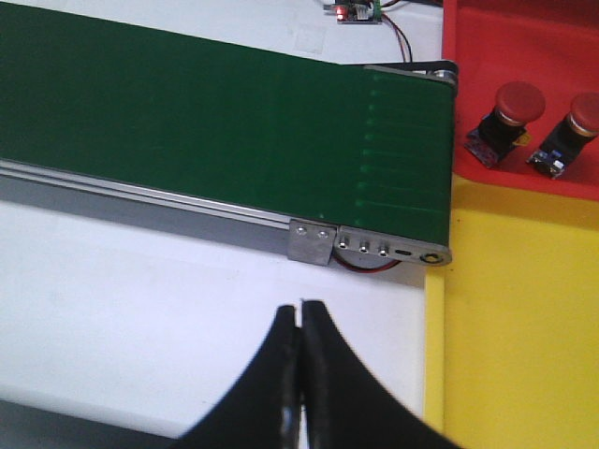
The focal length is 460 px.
How far left/right must the TCP travel to sit in line with the red-capped push button at [518, 100]? I need it in centimeters. 16.9 cm right.
Operator question: is the long green conveyor belt at [146, 114] on the right of the gripper? Nope.
if the hand moves 19 cm straight ahead, does it still fall short of the red-capped push button at [518, 100] Yep.
Determine the axial distance between the fingertips and the long green conveyor belt at [146, 114]. I need it in centimeters. 25.6 cm.
